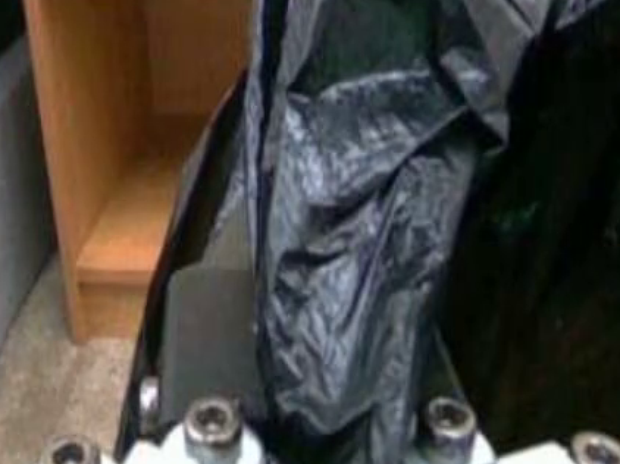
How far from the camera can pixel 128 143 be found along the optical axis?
830 millimetres

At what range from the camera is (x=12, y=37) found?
0.739m

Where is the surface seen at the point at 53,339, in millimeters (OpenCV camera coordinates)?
(-268, 85, 719)

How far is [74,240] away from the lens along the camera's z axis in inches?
26.68

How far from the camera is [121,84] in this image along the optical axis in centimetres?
79.7

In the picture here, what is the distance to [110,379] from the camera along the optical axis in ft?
2.218

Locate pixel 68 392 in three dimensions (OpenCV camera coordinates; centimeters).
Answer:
(-23.4, 11.7, 66.6)

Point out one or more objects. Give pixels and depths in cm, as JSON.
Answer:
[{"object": "nightstand", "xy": [144, 25], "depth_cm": 88.4}]

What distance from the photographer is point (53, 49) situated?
1.986 feet

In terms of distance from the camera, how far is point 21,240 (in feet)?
2.306

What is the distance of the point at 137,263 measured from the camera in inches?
27.66
